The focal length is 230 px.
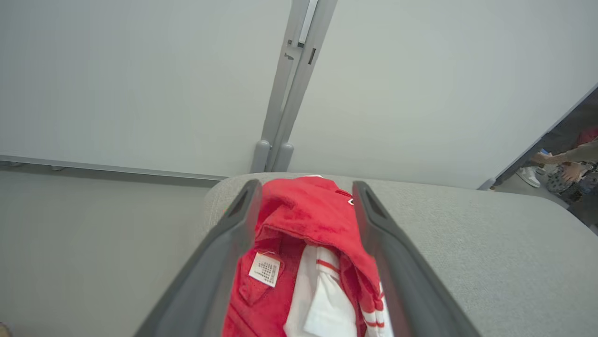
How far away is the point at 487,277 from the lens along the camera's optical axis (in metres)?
0.342

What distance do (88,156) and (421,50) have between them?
885 millimetres

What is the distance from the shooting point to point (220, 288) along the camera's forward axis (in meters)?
0.065

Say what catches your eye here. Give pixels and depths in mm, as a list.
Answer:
- small white label (265,268): 210 mm

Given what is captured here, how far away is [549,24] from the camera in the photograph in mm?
533

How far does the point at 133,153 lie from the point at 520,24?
1037mm

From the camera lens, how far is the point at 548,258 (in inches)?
17.00

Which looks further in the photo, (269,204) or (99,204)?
(99,204)

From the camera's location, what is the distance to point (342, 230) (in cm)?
19.1

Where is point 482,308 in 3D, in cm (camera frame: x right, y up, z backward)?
(24.8, -19.0, -29.8)

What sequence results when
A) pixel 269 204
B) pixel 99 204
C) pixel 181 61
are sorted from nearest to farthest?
pixel 269 204 < pixel 181 61 < pixel 99 204

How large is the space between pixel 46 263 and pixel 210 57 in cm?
57.0

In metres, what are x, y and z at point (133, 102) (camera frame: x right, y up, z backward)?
(-0.378, 0.150, -0.515)

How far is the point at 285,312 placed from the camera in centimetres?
19.3

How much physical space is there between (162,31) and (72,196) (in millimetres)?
503

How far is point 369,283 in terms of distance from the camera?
0.603ft

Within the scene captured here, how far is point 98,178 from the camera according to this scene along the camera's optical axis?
65.0cm

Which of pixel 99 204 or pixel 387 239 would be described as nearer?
pixel 387 239
